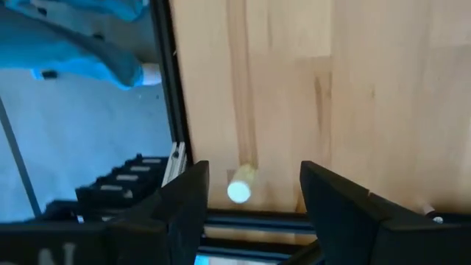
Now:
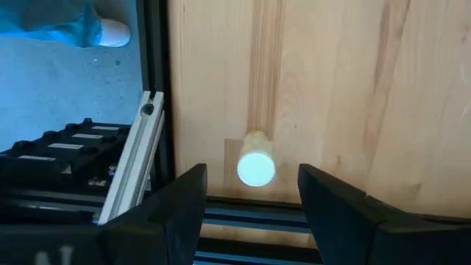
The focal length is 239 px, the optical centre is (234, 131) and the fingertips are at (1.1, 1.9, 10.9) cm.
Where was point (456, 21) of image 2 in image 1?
[365, 83]
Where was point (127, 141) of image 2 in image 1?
[164, 176]
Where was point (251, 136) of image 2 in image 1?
[243, 167]
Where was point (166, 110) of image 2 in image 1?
[187, 152]
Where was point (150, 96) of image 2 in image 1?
[176, 145]
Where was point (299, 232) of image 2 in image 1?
[288, 233]
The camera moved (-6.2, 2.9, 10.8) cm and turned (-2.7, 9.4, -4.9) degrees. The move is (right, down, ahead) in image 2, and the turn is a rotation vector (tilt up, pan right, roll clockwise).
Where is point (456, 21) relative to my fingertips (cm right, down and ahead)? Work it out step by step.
In image 1: (365, 83)
Lens distortion: small
Corrected for the turn = (365, 83) rotated by (2.7, -9.4, 4.9) degrees = (323, 84)
Parallax in x = 323 - 456 = -133 px
Pixels from centre = 323 - 234 = 89 px
Depth = (focal length × move right - pixels from centre × move ahead) / parallax = (239 × (-6.2) - 89 × 10.8) / (-133) = (-1481.8 - 961.2) / (-133) = -2443 / (-133) = 18.4 cm
Right of the camera ≈ 17.4 cm
Down from the camera ≈ -8.5 cm
Offset = (right, down, depth) - fingertips = (17.4, -8.5, 18.4) - (1.1, 1.9, 10.9) = (16.3, -10.4, 7.5) cm
Between the fingers? no
